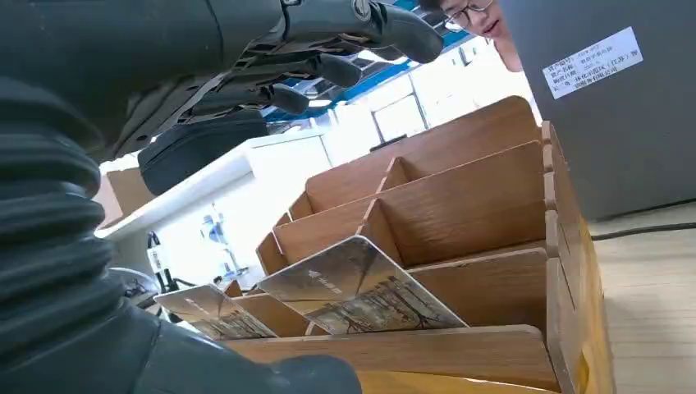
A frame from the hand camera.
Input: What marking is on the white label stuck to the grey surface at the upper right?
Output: The label has several lines of dark printed text.
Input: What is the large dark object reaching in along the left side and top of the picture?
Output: A robotic hand
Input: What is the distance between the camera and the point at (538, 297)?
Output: About 5.7 inches.
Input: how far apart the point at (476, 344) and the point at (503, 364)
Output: About 0.4 inches.
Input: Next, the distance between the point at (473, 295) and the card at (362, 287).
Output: About 2.2 inches.
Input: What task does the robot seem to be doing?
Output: It seems to be placing cards into or taking them from a wooden organizer.
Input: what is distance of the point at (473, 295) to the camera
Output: About 6.2 inches.
